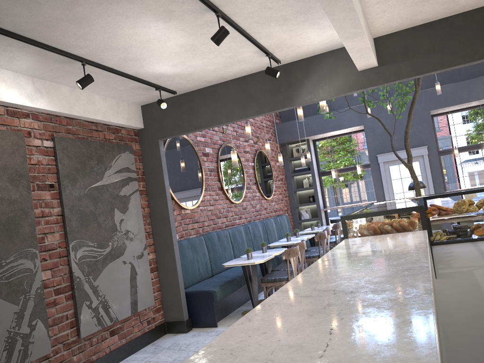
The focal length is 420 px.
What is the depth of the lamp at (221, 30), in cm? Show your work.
Edges: (219, 14), (213, 41)
Physical span ≈ 21.6 cm
Apparent span = √((219 - 213)² + (41 - 14)²) = 28 px
Depth = focal length × physical span / apparent span = 420 × 21.6 / 28 = 324.0 cm
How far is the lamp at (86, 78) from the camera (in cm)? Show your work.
Edges: (82, 62), (93, 82)
Physical span ≈ 20.3 cm
Apparent span = √((93 - 82)² + (82 - 62)²) = 23 px
Depth = focal length × physical span / apparent span = 420 × 20.3 / 23 = 370.7 cm
